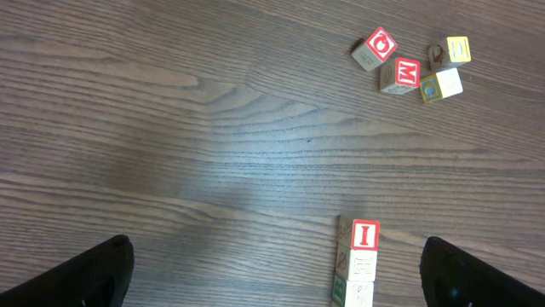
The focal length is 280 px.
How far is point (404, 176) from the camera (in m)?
0.327
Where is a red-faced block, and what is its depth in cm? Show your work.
Location: (373, 51)
Opposite edges: (366, 40), (385, 61)
Size in the image = √((385 - 366)² + (61 - 40)²) = 28 px
Real size ≈ 3.0 cm
Depth = focal length · real size / size in the image = 280 · 3.0 / 28 = 30.0 cm
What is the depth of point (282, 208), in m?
0.291
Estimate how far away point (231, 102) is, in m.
0.286
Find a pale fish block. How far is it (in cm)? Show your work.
Location: (352, 292)
Opposite edges: (333, 290), (372, 293)
Size in the image = √((372 - 333)² + (293 - 290)²) = 39 px
Real size ≈ 3.9 cm
Depth = focal length · real size / size in the image = 280 · 3.9 / 39 = 28.0 cm
